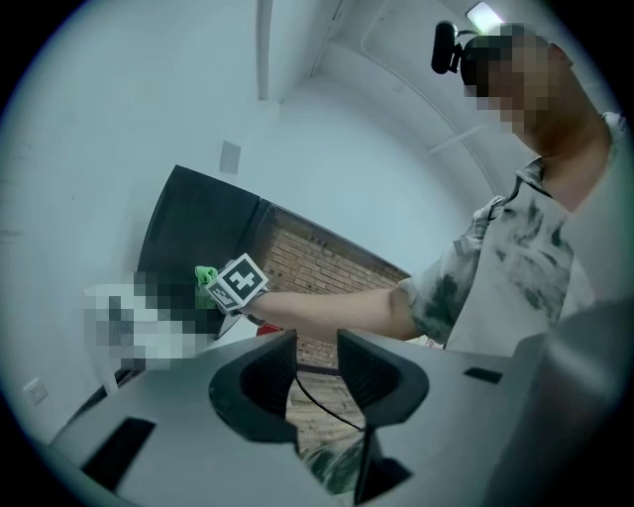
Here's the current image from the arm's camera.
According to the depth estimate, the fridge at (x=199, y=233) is 36.6 cm from the camera.
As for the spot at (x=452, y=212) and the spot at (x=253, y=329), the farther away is the spot at (x=452, y=212).
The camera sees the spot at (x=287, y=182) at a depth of 106.7 cm.
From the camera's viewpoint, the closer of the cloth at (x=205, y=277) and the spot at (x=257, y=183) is the cloth at (x=205, y=277).
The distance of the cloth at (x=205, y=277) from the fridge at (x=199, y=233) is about 15.3 cm.
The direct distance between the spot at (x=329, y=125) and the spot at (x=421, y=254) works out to 165.5 cm.
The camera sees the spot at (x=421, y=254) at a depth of 149.1 cm.
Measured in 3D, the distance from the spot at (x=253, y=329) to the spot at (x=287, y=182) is 100.5 cm.
